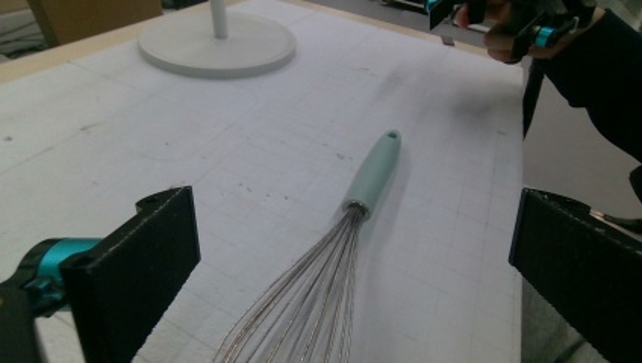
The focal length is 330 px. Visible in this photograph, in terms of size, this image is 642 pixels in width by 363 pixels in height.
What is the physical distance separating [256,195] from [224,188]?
1.04 inches

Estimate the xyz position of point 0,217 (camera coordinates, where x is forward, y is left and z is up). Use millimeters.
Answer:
(217, 213, -24)

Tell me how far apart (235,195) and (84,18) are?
181.1 cm

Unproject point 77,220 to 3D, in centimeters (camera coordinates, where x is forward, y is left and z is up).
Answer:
(22.2, 16.6, -2.6)

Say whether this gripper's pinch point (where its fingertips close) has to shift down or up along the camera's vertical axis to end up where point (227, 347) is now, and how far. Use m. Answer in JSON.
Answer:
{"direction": "down", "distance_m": 0.081}

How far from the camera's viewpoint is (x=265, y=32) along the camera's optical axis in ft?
1.57

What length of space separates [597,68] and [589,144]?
1.49m

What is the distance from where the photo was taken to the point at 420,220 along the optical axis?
259 millimetres

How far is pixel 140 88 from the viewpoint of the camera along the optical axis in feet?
1.16

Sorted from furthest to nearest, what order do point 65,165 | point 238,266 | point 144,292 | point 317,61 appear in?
point 317,61, point 65,165, point 238,266, point 144,292

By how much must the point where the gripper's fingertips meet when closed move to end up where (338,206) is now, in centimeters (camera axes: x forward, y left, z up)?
(14.6, -0.4, -1.2)

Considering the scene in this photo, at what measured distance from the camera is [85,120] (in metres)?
0.30

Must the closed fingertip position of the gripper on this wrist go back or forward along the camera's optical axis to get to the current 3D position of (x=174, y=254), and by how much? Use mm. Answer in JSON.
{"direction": "back", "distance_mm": 34}

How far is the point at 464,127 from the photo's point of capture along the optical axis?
37.0 cm

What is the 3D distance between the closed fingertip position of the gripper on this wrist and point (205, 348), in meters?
0.12

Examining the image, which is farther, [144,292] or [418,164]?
[418,164]

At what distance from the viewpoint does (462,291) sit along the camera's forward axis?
217 mm

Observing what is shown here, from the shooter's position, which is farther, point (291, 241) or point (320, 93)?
point (320, 93)

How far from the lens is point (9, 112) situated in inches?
11.76

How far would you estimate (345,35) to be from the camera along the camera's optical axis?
54.3 cm

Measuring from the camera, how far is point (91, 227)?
8.63 inches

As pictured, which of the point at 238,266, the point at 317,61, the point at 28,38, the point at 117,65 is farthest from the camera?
the point at 28,38

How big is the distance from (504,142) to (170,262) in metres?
0.37

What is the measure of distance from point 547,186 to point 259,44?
1.30 metres

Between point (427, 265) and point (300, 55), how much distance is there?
1.150 feet

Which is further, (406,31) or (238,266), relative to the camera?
(406,31)

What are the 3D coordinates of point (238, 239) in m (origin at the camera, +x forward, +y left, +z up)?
(0.226, 0.057, -0.040)
